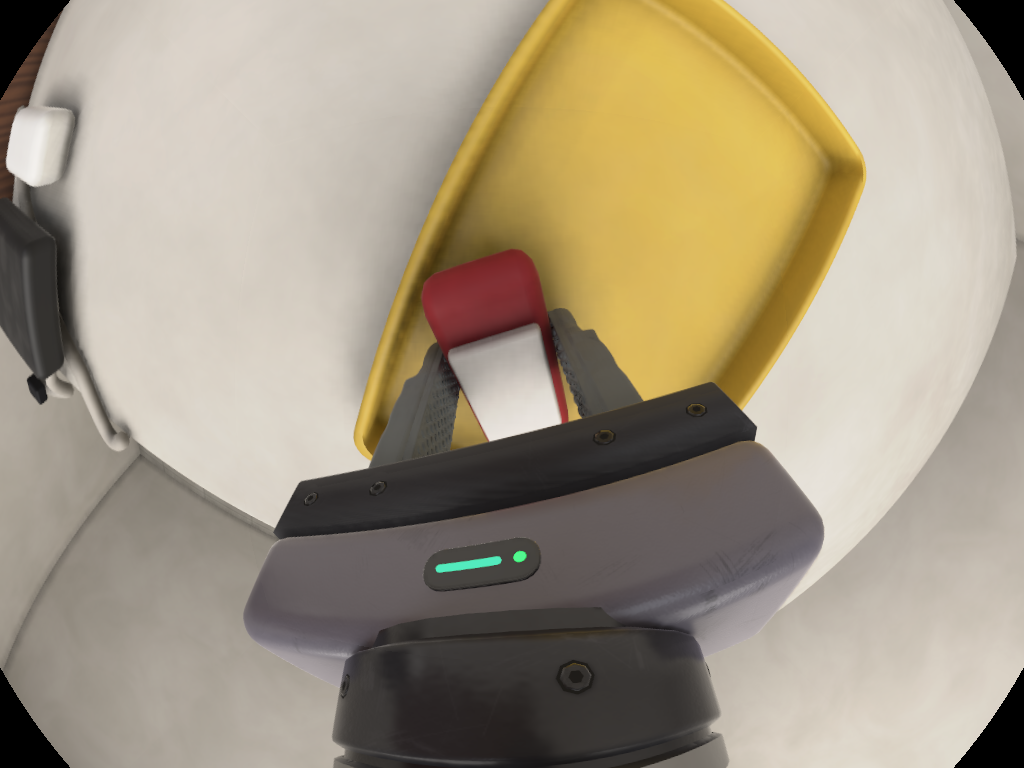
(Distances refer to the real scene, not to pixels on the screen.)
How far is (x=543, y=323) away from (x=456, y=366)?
0.042 meters

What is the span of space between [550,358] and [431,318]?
0.194ft

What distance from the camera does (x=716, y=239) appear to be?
0.179 metres

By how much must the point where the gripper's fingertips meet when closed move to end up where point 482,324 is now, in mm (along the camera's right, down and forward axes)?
(-7, -4, -40)

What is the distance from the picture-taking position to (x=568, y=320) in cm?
15.7

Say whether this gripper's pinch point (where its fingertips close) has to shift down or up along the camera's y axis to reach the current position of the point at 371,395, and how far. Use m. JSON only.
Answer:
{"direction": "down", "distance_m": 0.026}

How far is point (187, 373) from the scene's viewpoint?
21.3 centimetres

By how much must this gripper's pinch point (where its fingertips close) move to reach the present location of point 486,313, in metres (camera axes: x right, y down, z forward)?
(-0.005, -0.008, -0.044)

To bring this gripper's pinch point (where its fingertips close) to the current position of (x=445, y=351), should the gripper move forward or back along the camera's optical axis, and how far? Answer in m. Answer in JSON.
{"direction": "back", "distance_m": 0.032}

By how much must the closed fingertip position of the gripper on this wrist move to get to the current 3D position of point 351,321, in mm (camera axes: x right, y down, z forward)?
(-97, -19, 21)

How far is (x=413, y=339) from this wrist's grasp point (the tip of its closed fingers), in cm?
5.7

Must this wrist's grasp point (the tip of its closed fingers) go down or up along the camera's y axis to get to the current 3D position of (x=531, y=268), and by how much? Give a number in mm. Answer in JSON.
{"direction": "up", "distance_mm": 26}

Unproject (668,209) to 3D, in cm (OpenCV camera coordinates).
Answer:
(8.9, -10.0, 17.1)

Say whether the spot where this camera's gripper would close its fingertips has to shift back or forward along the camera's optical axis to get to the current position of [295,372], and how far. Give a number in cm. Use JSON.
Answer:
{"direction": "forward", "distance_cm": 3.5}

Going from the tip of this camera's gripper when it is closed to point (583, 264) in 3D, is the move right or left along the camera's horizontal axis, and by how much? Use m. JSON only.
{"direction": "right", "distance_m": 0.045}

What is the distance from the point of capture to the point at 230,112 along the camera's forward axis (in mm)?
126

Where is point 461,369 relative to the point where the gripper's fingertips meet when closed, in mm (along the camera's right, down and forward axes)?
(-16, 14, -36)

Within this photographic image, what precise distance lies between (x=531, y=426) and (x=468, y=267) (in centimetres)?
8.7

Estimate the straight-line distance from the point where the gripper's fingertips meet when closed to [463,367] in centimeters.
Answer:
4.2

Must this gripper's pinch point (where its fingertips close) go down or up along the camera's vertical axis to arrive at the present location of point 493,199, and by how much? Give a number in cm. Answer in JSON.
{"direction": "up", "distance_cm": 7.6}
